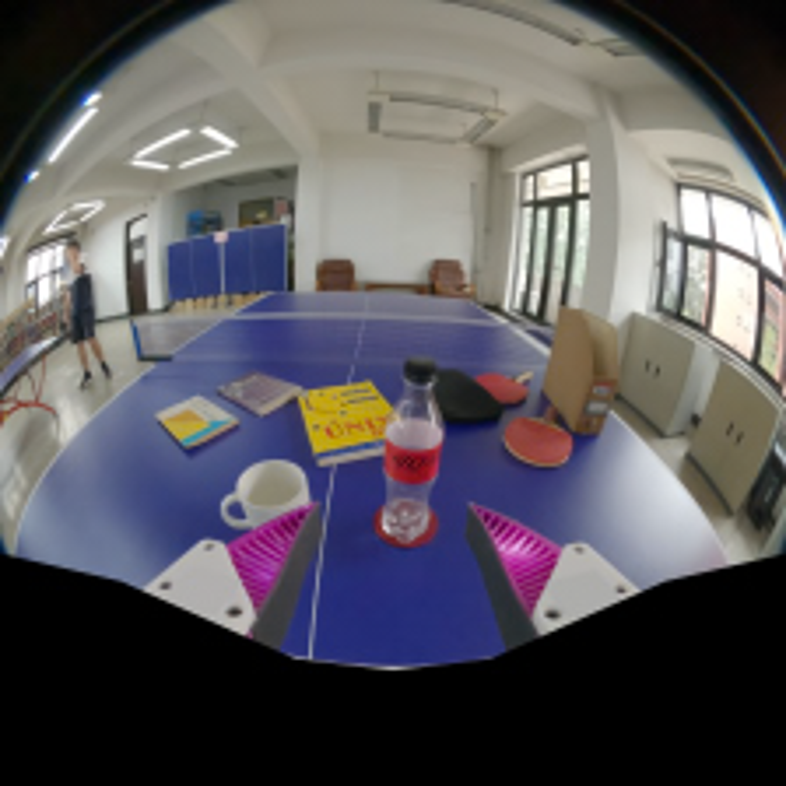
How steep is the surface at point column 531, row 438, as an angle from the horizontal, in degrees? 2
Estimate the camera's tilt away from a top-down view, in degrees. 63
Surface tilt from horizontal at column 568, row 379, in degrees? 89
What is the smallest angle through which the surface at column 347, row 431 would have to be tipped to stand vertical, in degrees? 89
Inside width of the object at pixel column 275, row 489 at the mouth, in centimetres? 8
